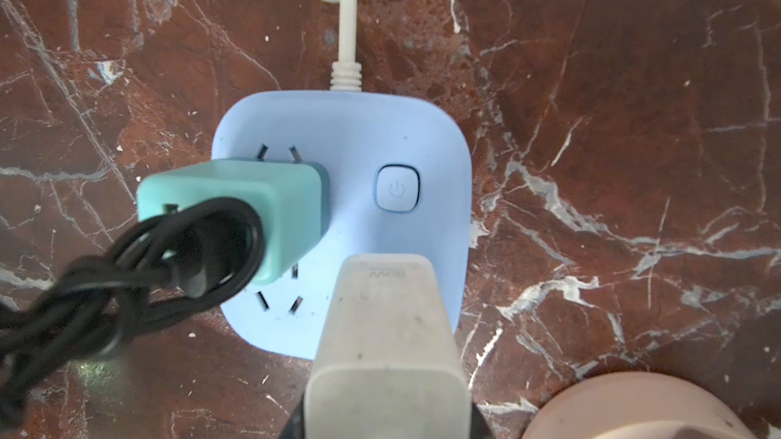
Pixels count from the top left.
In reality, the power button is 15 mm wide.
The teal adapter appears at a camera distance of 104 mm.
